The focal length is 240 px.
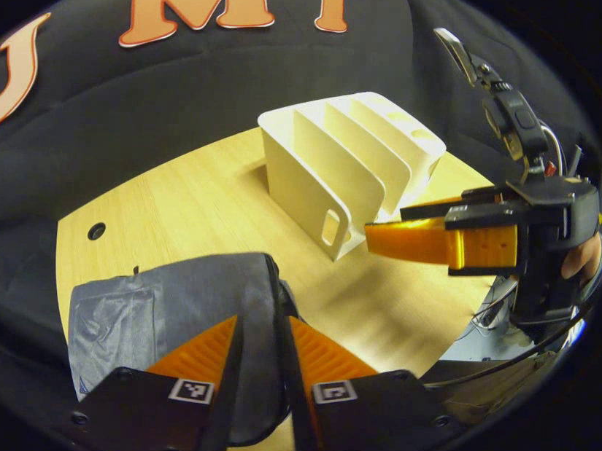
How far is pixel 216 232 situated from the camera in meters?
0.417

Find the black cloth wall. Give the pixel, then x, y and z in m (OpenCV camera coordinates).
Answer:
(158, 99), at (-0.308, -0.336, 0.387)

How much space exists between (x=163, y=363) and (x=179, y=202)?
458 millimetres

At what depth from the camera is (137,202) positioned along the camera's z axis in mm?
453

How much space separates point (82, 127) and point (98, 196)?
9.51 inches

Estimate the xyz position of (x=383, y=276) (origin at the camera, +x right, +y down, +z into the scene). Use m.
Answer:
(0.147, 0.099, 0.382)

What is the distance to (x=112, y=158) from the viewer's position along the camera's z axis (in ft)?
1.347

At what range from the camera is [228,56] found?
1.337 ft

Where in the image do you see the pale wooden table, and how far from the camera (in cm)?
(202, 194), 48.0 cm

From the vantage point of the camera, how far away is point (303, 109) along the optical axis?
39.2cm

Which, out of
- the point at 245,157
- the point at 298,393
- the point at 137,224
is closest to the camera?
the point at 298,393

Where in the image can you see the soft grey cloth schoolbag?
(173, 310)

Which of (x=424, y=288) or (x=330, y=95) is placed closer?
(x=424, y=288)

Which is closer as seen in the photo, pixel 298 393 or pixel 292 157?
pixel 298 393

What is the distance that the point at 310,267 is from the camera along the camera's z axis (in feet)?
1.268

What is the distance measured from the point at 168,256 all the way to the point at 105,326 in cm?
18.9

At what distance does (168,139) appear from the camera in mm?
497

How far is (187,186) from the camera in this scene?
49.4cm

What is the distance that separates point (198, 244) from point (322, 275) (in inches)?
9.16

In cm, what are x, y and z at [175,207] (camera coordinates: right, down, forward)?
(-27.0, -4.6, 45.1)
